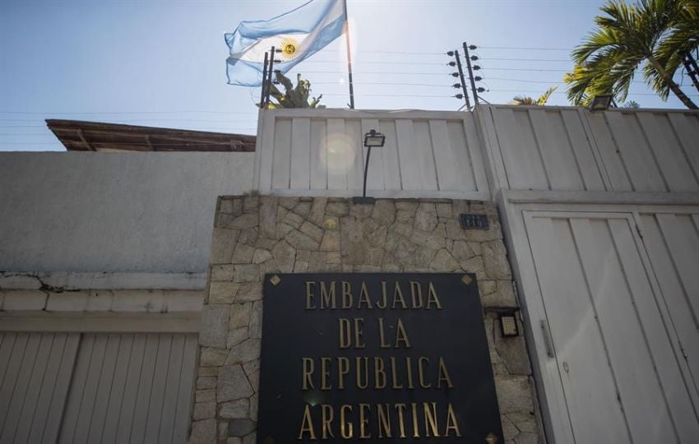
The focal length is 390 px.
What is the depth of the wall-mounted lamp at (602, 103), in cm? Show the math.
Endpoints: (590, 102), (611, 102)
True size ≈ 27.9 cm
Size in the image = 611 - 590 = 21 px
Distance from the camera = focal length * true size / size in the image = 390 * 27.9 / 21 = 518.1 cm
